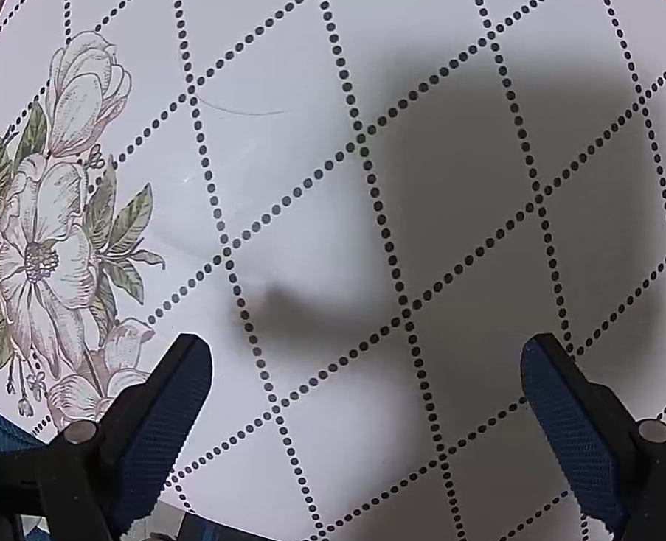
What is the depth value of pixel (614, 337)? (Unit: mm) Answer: 158mm, roughly.
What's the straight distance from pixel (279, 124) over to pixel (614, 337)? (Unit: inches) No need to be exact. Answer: That's roughly 6in.
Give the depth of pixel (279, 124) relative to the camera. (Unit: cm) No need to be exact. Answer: It's 16cm away.
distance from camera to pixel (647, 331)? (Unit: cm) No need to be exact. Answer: 16cm.
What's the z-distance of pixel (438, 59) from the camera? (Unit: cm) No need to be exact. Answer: That's 15cm.
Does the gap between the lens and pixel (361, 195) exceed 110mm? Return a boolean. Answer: True
